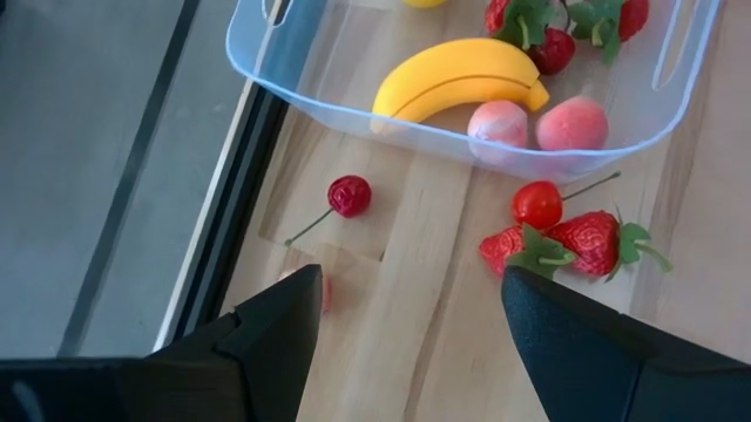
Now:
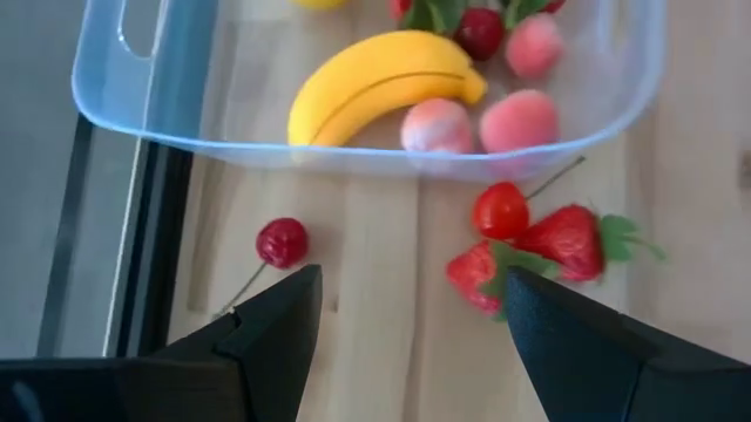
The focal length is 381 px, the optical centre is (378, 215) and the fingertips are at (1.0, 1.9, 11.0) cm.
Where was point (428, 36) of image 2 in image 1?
[509, 48]
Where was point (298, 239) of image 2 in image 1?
[363, 195]
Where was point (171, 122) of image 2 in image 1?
[278, 75]
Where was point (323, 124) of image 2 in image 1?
[405, 103]
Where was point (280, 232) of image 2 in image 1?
[349, 186]
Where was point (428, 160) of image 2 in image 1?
[486, 148]
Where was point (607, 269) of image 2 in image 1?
[618, 267]
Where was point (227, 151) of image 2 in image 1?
[317, 109]
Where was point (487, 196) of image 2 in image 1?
[528, 189]
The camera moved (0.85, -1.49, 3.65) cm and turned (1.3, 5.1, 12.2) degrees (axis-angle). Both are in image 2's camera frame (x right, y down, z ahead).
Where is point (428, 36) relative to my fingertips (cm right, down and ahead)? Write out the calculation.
Match in image 1: (509, 48)
Lens distortion: small
Without the rotation = (509, 48) rotated by (-1.3, -5.1, -12.2) degrees = (436, 42)
Disparity in x = 436 − 428 = 8 px, too small to triangulate
Estimated depth ≈ 16.9 cm
Right of the camera = (x − centre x) × depth ÷ focal length = (428 − 378) × 16.9 ÷ 381 = 2.2 cm
Down from the camera = (y − centre y) × depth ÷ focal length = (36 − 215) × 16.9 ÷ 381 = -7.9 cm
From the fingertips = (right, down, depth) − fingertips = (2.2, -7.9, 16.9) − (1.0, 1.9, 11.0) = (1.2, -9.8, 5.9) cm
Between the fingers? no
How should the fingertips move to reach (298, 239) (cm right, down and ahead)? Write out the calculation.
Match in image 1: (363, 195)
Lens distortion: small
Without the rotation = (363, 195) rotated by (-1.3, -5.1, -12.2) degrees = (326, 211)
Disparity in x = 326 − 298 = 28 px
Pixels from centre = 326 − 378 = -52 px
Depth = (focal length × move right − pixels from centre × move ahead) ÷ disparity = (381 × 0.85 − (-52) × 3.65) ÷ 28 = (323.85 − (-189.8)) ÷ 28 = 513.65 ÷ 28 = 18.3 cm
Right of the camera = (x − centre x) × depth ÷ focal length = (298 − 378) × 18.3 ÷ 381 = -3.8 cm
Down from the camera = (y − centre y) × depth ÷ focal length = (239 − 215) × 18.3 ÷ 381 = 1.2 cm
From the fingertips = (right, down, depth) − fingertips = (-3.8, 1.2, 18.3) − (1.0, 1.9, 11.0) = (-4.8, -0.7, 7.3) cm
Between the fingers? no
